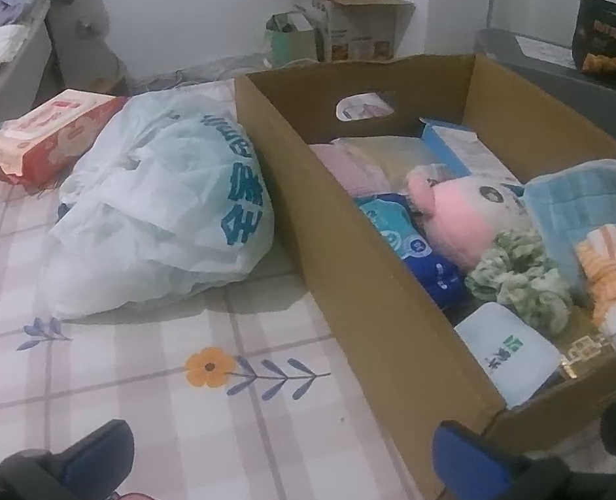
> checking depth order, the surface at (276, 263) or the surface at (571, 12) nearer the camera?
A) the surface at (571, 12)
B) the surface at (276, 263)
B)
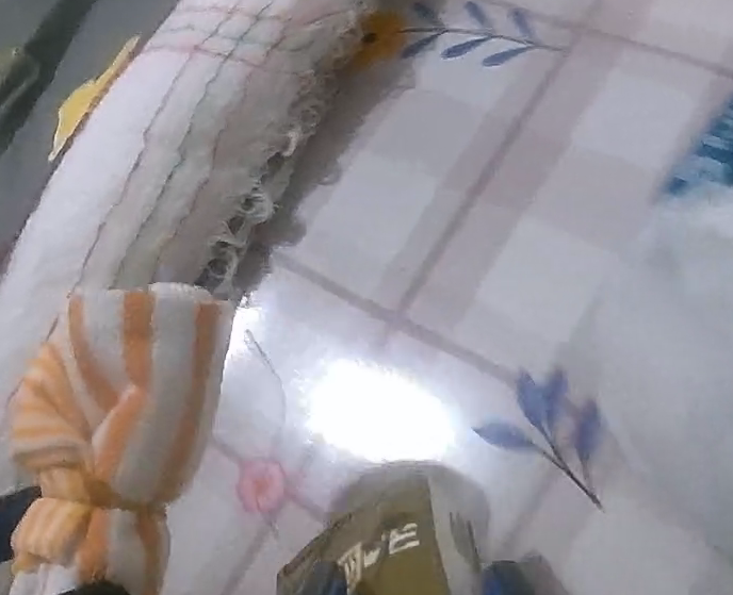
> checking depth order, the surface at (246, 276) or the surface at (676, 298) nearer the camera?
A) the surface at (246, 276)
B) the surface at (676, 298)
B)
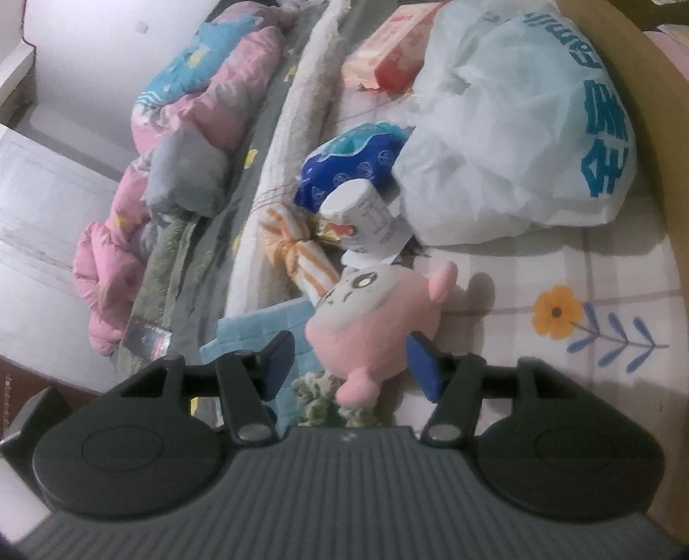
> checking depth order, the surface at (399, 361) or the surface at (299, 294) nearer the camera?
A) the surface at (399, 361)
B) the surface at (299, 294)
A)
